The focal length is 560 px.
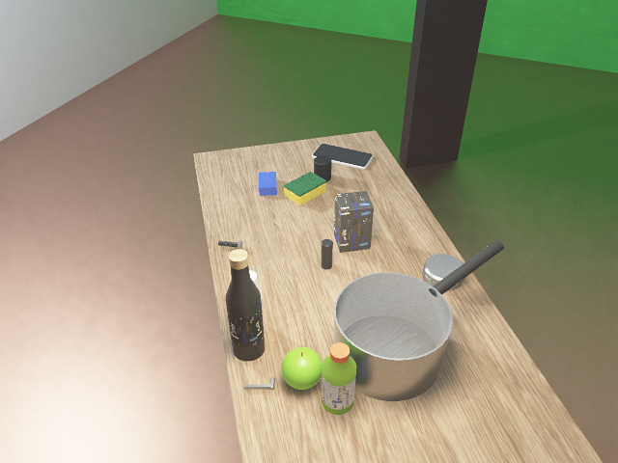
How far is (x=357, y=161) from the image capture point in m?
1.522

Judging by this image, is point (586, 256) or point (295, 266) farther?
point (586, 256)

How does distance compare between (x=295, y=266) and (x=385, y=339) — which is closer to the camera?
(x=385, y=339)

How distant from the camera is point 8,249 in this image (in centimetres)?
259.6

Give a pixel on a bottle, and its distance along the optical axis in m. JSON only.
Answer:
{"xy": [338, 380], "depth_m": 0.869}

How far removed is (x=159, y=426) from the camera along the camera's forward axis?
1881mm

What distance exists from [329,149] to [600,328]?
4.596ft

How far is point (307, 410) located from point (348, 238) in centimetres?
41.3

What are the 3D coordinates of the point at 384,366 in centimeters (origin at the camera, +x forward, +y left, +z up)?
(88.6, -12.0, -21.4)

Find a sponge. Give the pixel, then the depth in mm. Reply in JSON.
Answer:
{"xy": [304, 188], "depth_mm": 1381}

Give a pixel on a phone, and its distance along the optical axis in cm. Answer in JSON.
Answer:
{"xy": [344, 155], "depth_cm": 154.6}

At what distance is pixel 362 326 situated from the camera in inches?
42.17

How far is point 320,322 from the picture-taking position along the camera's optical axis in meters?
1.085

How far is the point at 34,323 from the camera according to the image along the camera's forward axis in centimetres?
224.1

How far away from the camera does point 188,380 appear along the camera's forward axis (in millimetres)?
2025

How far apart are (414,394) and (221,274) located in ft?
1.567

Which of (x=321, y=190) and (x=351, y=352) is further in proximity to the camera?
(x=321, y=190)

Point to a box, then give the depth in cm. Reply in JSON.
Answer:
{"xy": [352, 221], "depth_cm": 119.2}

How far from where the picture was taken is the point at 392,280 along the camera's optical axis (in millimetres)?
1034

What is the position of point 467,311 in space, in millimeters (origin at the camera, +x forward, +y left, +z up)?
(1106, -315, -158)

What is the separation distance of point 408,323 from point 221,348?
3.986 feet
